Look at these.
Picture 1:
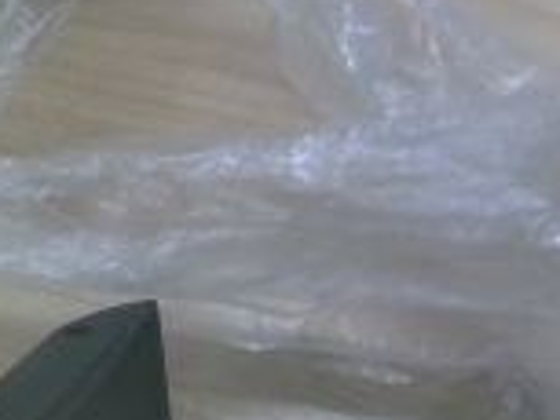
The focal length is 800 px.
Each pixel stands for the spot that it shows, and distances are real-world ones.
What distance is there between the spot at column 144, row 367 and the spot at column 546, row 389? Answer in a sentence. The 3D distance between the spot at column 144, row 367 and the spot at column 546, row 389 comes to 2.1 inches.
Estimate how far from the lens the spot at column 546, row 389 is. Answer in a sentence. Looking through the camera, the spot at column 546, row 389 is about 4.1 inches away.
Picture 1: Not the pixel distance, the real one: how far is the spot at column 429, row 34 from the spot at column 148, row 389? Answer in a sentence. The straight-line distance between the spot at column 429, row 34 and the spot at column 148, row 389 is 3.2 inches.
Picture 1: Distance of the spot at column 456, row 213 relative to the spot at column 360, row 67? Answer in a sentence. Taking depth into account, the spot at column 360, row 67 and the spot at column 456, row 213 are 1.6 inches apart.
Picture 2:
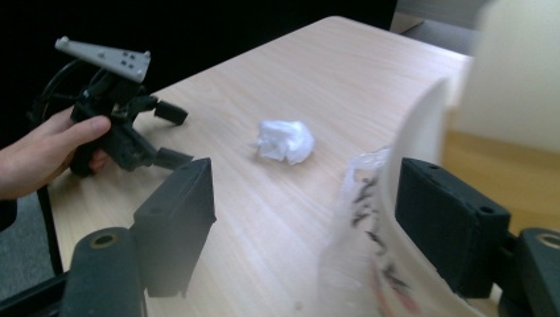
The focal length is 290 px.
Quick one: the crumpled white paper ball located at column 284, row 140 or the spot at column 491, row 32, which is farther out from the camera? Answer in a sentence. Comparing the crumpled white paper ball located at column 284, row 140 and the spot at column 491, row 32, the more distant object is the crumpled white paper ball located at column 284, row 140.
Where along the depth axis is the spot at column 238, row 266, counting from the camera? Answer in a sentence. Relative to the camera, the spot at column 238, row 266 sits at a depth of 10.1 inches.
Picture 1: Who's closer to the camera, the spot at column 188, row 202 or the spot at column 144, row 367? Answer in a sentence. Of the spot at column 188, row 202 and the spot at column 144, row 367, nearest the camera position is the spot at column 144, row 367.
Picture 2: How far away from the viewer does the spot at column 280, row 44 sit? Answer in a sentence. The camera sees the spot at column 280, row 44 at a depth of 22.0 inches.
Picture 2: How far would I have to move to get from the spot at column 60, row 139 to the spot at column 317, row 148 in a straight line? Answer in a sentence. A straight line from the spot at column 60, row 139 to the spot at column 317, row 148 would be 10.6 inches long.
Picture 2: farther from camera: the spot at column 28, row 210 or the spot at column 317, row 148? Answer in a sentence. Of the spot at column 28, row 210 and the spot at column 317, row 148, the one with the larger depth is the spot at column 28, row 210.
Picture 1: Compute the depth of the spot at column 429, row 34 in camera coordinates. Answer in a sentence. The z-distance from the camera to the spot at column 429, row 34 is 5.4 inches.
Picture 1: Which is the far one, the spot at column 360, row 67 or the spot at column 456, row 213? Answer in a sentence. In terms of distance to the camera, between the spot at column 360, row 67 and the spot at column 456, row 213 the larger belongs to the spot at column 360, row 67.
